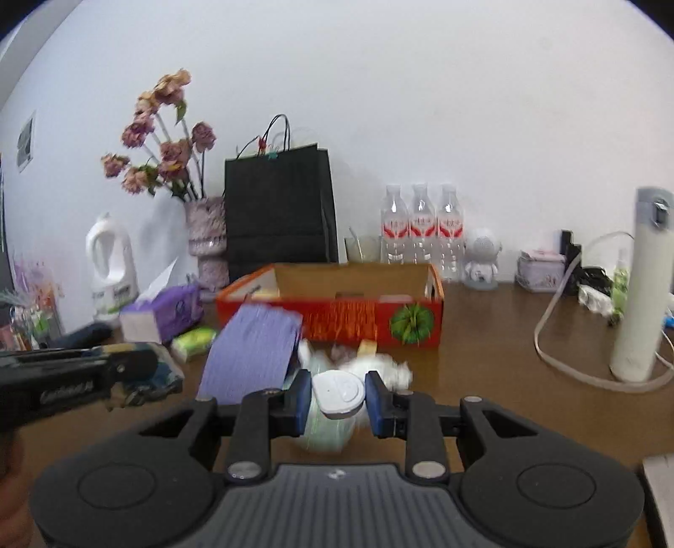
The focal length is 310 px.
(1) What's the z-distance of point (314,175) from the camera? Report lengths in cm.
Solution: Approximately 62.1 centimeters
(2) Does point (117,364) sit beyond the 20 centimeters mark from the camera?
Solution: Nope
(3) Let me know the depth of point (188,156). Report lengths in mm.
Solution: Approximately 613 millimeters
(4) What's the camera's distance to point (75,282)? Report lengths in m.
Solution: Approximately 1.168 meters
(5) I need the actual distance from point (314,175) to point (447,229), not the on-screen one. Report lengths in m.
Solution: Approximately 0.305 meters
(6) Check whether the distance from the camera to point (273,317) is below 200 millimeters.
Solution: Nope
